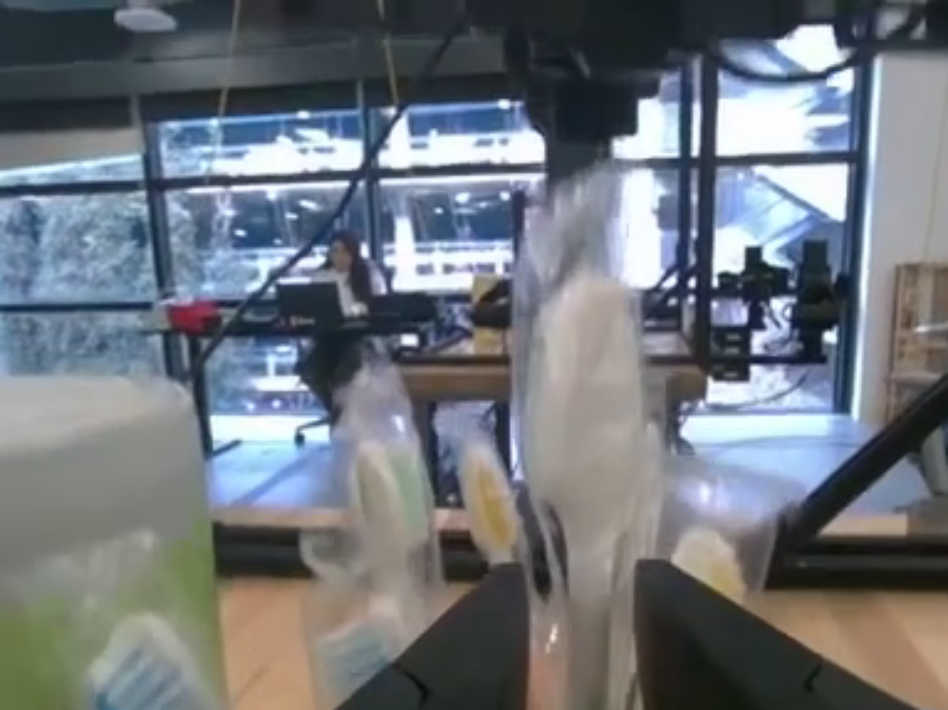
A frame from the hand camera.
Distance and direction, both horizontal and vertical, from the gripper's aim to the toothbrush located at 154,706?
left by 8.0 cm and down by 4.3 cm

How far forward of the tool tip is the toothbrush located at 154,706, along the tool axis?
3.1 cm

